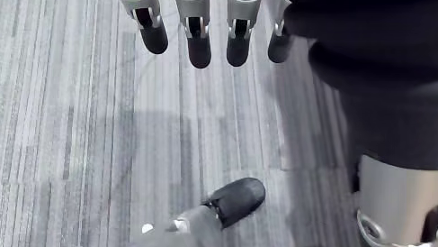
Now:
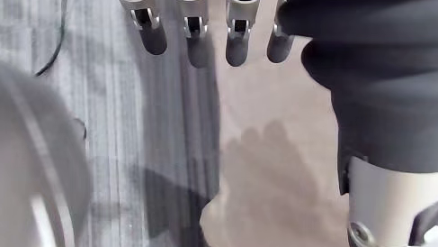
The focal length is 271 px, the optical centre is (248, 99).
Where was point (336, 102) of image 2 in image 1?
on the gripper
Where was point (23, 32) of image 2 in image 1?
hidden
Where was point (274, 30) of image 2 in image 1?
on the gripper
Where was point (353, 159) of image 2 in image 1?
on the gripper
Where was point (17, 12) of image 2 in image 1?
hidden
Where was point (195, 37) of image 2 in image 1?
on the gripper
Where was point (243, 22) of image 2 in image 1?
on the gripper
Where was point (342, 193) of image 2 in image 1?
on the gripper
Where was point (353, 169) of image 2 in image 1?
on the gripper
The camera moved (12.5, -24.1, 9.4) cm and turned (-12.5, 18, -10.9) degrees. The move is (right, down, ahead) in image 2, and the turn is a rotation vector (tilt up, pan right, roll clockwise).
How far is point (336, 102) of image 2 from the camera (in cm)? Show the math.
In image 1: it moves with the camera, so can't triangulate
Estimated depth ~ 7.2 cm
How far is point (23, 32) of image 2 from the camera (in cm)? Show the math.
In image 1: hidden, so can't triangulate
Estimated depth ~ 46.4 cm
